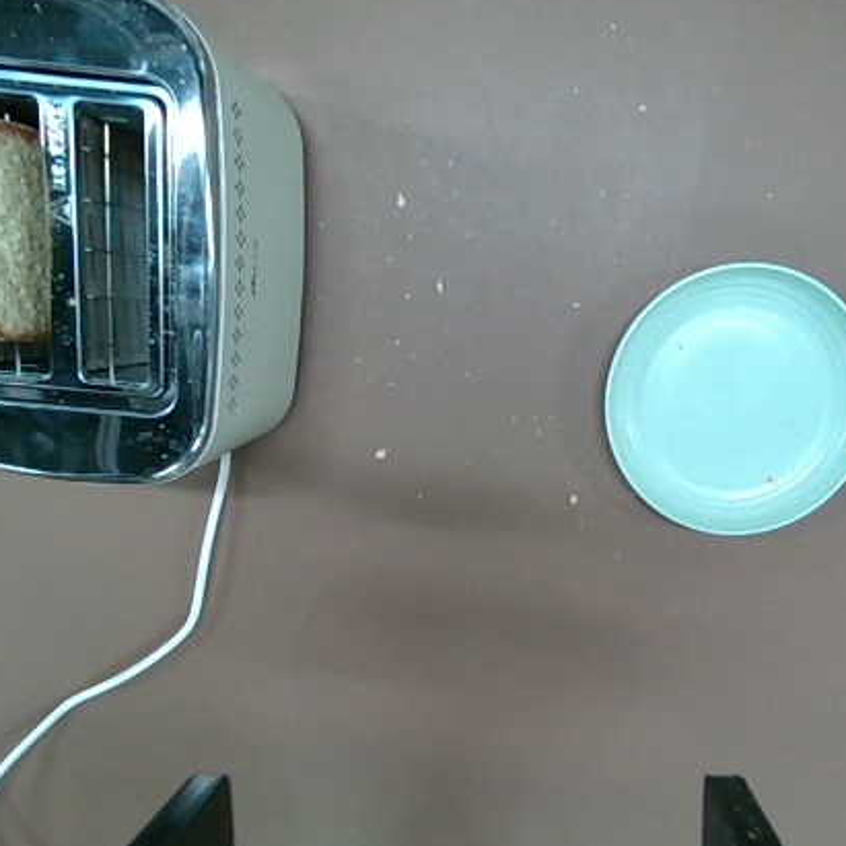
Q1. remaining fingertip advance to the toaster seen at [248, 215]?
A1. 295 mm

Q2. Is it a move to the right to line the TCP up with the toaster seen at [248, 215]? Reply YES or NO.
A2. NO

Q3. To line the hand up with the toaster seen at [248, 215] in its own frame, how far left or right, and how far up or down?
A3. left by 142 mm; up by 190 mm

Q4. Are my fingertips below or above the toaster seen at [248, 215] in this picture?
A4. below

